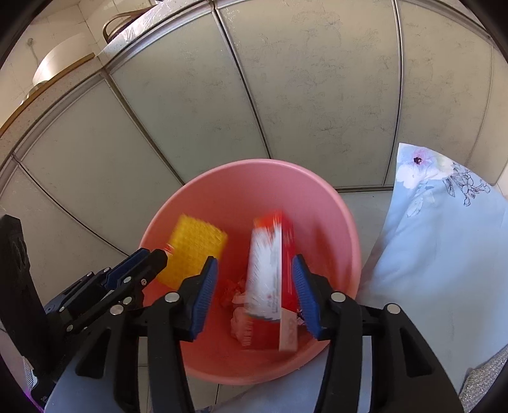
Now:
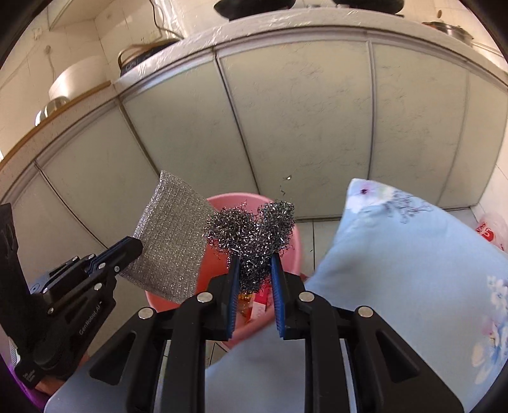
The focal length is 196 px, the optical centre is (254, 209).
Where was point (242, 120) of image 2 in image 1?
[249, 77]
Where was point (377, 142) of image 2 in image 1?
[403, 107]
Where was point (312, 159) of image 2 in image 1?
[331, 122]
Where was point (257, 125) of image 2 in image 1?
[267, 83]
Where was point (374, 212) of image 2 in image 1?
[437, 188]
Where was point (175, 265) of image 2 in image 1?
moved
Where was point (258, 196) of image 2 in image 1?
[282, 162]
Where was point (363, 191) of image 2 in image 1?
[415, 160]
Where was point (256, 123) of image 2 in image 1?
[265, 80]
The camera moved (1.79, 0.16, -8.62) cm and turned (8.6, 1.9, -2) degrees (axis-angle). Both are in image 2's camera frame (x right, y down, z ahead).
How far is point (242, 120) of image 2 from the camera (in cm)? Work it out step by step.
Match in image 1: (249, 77)
Lens distortion: too large to triangulate
Depth ≈ 52.0 cm
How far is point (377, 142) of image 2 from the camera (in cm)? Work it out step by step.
Match in image 1: (403, 107)
Lens distortion: too large to triangulate
Depth ≈ 48.6 cm
